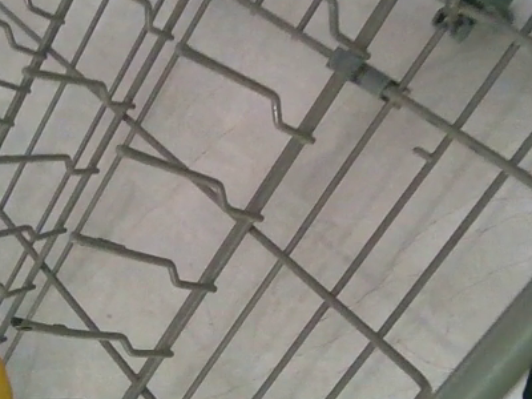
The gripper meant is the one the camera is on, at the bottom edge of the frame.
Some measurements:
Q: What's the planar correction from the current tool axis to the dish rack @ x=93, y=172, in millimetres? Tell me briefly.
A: It's 115 millimeters to the left and 76 millimeters down.
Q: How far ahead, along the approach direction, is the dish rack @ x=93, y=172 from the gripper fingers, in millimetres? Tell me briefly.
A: Around 252 millimeters forward.
